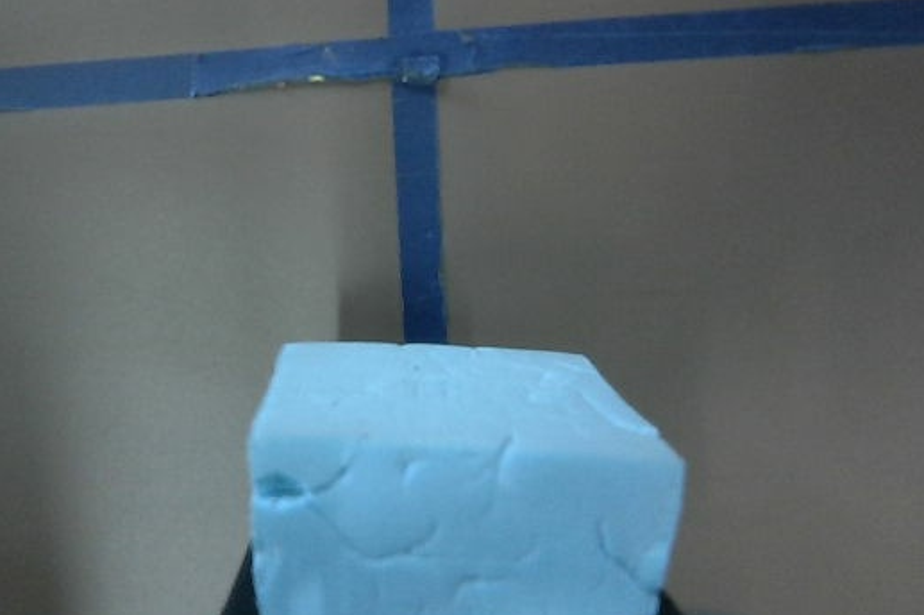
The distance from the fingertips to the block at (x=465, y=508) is 57 millimetres.
